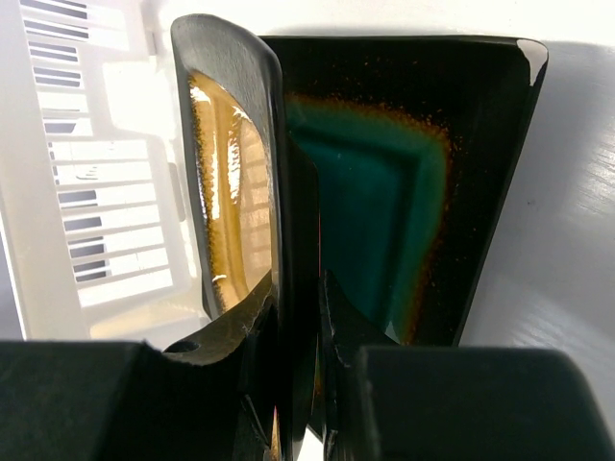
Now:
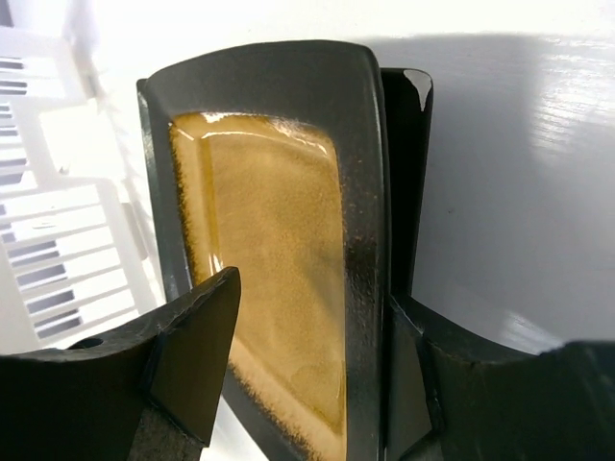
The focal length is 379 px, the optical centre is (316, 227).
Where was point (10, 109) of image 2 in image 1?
[76, 53]
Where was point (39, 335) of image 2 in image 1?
[77, 280]
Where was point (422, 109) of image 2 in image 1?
[531, 85]
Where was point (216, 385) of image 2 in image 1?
on the gripper
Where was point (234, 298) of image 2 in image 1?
moved
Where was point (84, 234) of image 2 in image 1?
[129, 188]
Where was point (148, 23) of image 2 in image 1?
out of view
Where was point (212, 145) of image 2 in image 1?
hidden
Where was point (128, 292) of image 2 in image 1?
[163, 250]
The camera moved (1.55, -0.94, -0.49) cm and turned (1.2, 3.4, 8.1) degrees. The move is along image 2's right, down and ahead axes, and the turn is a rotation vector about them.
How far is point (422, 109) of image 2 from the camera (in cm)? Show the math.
Match in image 1: (531, 85)
Lens distortion: small
Corrected for the turn = (531, 85) rotated by (-1.2, -3.4, -8.1) degrees = (480, 72)
Shift in x = 480 - 422 = 58 px
Pixels from centre = 480 - 316 = 164 px
Depth = (focal length * move right - pixels from centre * move ahead) / shift = (379 * 1.55 - 164 * (-0.49)) / 58 = (587.45 - (-80.36)) / 58 = 667.81 / 58 = 11.5 cm
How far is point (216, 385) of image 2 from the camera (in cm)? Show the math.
Match in image 1: it moves with the camera, so can't triangulate
Depth by eye ≈ 11.8 cm
